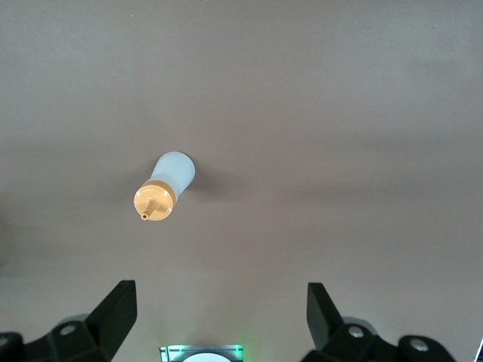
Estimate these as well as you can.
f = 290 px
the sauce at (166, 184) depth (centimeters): 40.4
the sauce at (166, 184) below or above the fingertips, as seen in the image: above
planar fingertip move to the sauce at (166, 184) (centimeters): left: 9.3, up: 2.9
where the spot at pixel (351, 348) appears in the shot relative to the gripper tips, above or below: below
